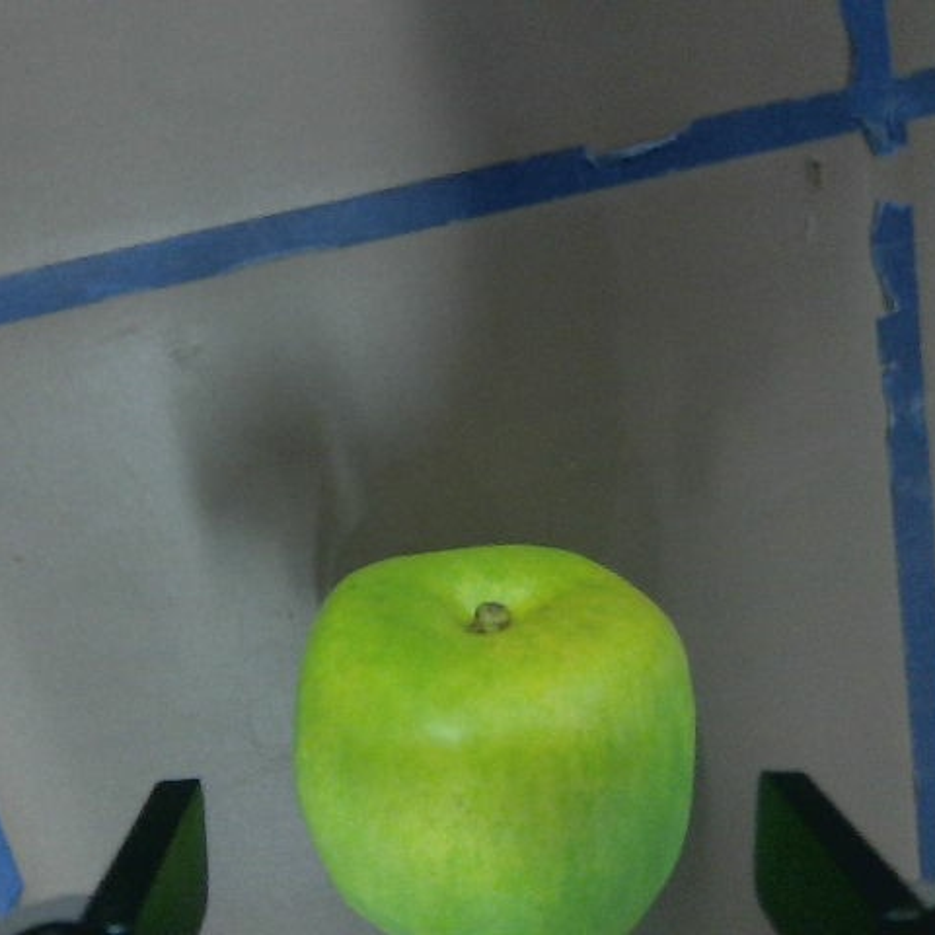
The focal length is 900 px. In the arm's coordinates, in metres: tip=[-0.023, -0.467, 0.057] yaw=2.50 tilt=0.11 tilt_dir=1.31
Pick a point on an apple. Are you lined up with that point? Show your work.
Apple: pixel (497, 700)
Going straight down, the gripper lands at: (474, 794)
Error right in the picture ≈ 0.003 m
Error up in the picture ≈ 0.021 m
Picture right, in the arm's axes = (cos(yaw), sin(yaw)) = (cos(2.50), sin(2.50)) = (-0.801, 0.598)
Picture up, in the arm's axes = (-sin(yaw), cos(yaw)) = (-0.598, -0.801)
Move = error right * picture right + error up * picture up = 0.003 * (-0.801, 0.598) + 0.021 * (-0.598, -0.801) = (-0.015, -0.015) m
Target = tip + move = (-0.023, -0.467) + (-0.015, -0.015) = (-0.038, -0.482) m
Length of the move = sqrt((-0.015)^2 + (-0.015)^2) = 0.021 m
Lined up (within 0.02 m)? 0.021 >= 0.02, so no
